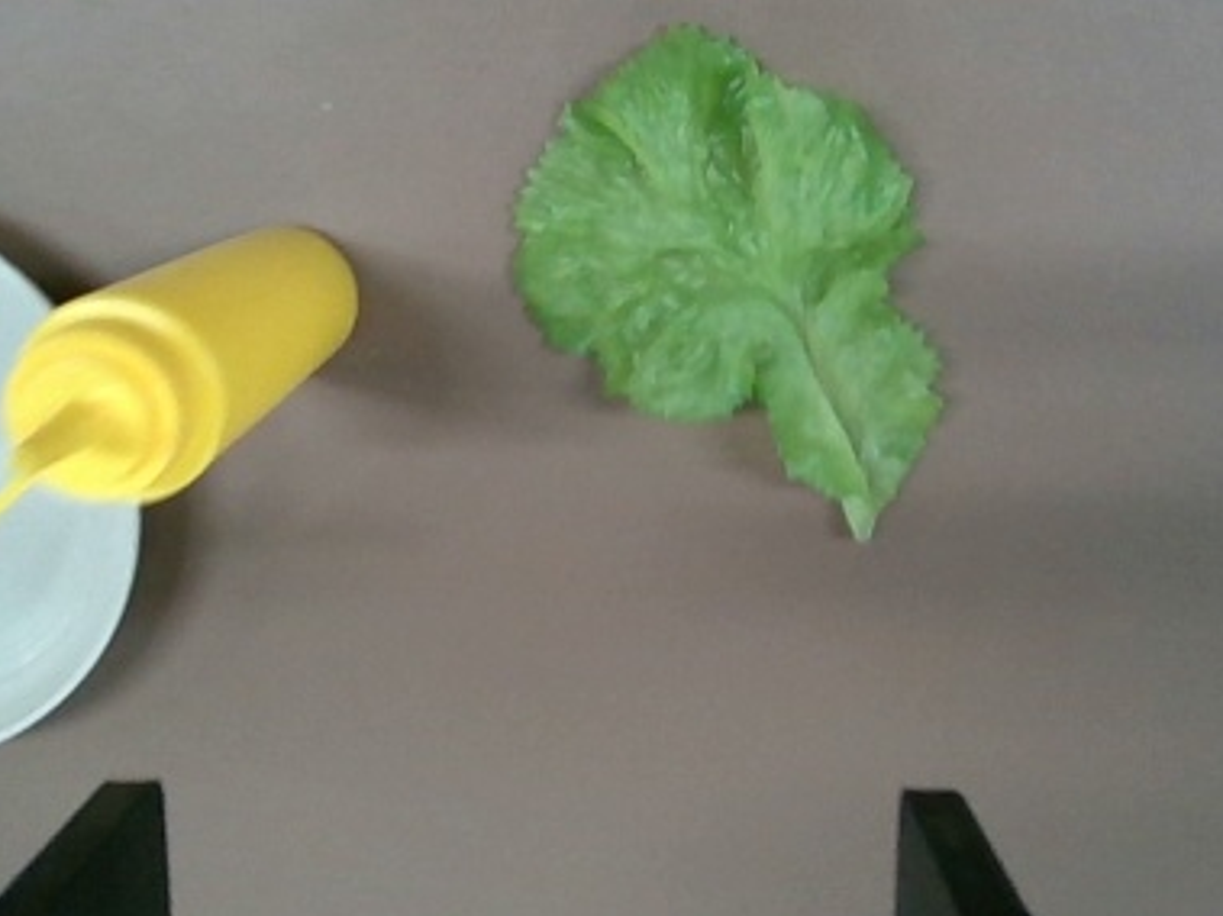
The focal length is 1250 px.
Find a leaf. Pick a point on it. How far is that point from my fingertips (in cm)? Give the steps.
Where the fingertips would meet: pixel (542, 817), depth ≈ 16.4 cm
Leaf: pixel (714, 211), depth ≈ 38.8 cm
Ahead = object depth - fingertip depth = 38.8 - 16.4 = 22.4 cm
Right of the fingertips ≈ 3.9 cm
Down from the fingertips ≈ -10.7 cm
Total distance = √(ahead² + right² + down²) = √(22.4² + 3.9² + (-10.7)²) = 25.1 cm
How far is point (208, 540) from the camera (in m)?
0.431
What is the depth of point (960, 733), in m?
0.437
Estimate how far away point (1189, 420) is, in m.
0.410
